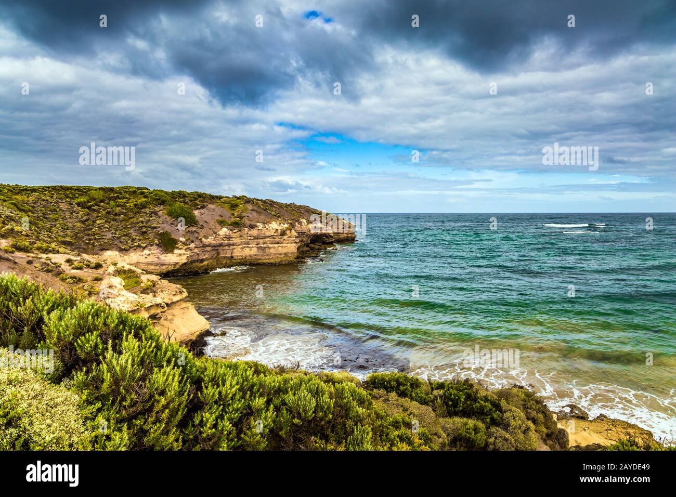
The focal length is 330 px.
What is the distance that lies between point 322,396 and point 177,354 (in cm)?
320

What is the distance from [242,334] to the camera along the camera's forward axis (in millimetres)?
21172

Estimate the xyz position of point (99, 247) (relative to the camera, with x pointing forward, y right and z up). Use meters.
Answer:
(37.22, -27.05, 0.09)

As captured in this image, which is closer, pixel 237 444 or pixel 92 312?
pixel 237 444

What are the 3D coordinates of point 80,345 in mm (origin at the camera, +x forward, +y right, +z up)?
(6121, -4788, -1806)

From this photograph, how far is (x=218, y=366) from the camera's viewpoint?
23.7 feet

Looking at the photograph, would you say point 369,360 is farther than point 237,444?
Yes

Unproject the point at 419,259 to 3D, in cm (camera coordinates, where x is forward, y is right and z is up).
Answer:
(5359, 1335, -174)

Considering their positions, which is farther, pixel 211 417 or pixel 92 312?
pixel 92 312

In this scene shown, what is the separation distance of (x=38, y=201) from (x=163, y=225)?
630 inches

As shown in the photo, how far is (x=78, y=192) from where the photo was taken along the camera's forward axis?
49000 mm

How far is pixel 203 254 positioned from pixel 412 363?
1308 inches

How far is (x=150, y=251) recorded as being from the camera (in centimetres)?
3819

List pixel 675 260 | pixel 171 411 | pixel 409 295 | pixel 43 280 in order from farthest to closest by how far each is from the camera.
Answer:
pixel 675 260 → pixel 409 295 → pixel 43 280 → pixel 171 411

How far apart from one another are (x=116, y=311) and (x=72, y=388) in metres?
2.93

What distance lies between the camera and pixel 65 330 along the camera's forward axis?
6148mm

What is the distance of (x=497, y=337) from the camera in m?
20.0

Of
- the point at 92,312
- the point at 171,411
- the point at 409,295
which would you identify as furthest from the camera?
the point at 409,295

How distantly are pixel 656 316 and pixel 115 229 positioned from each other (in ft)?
174

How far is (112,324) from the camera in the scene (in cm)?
690

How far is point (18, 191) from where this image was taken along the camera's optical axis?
44.1m

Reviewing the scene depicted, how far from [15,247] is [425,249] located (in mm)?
59499
